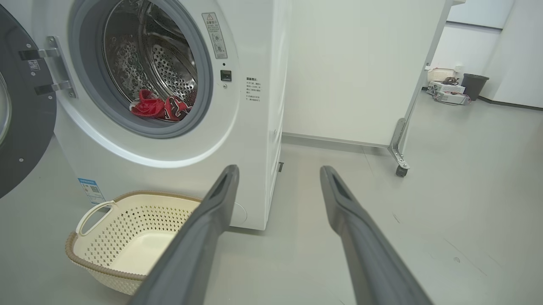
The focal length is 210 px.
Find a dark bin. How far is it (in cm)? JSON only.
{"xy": [474, 84], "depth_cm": 226.7}
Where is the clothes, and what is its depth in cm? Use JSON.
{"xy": [159, 108], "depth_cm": 53.9}
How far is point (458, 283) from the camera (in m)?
0.524
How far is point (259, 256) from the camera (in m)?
0.564
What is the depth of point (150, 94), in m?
0.581
